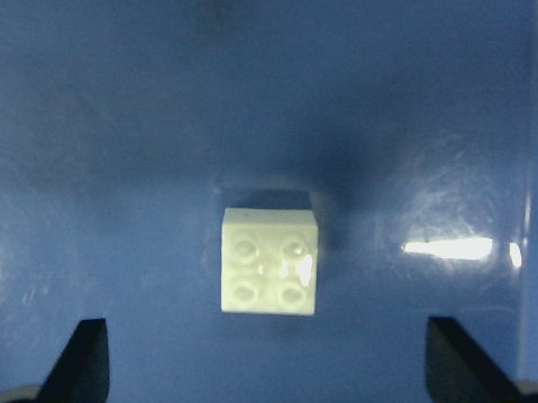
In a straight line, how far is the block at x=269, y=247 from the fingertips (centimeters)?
The separation between the fingertips and the block at x=269, y=247 measures 3.5 cm.
